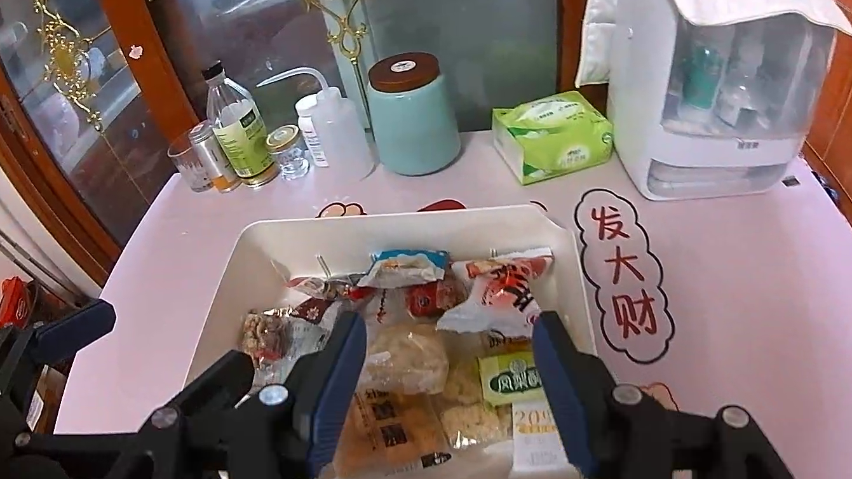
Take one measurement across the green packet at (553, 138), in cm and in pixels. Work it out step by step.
True span ≈ 9.8 cm
Edges: (544, 98), (562, 175)
Span in pixels = √((562 - 544)² + (175 - 98)²) = 79 px
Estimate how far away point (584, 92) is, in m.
0.518
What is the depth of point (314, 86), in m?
0.542
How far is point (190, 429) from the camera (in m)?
0.068
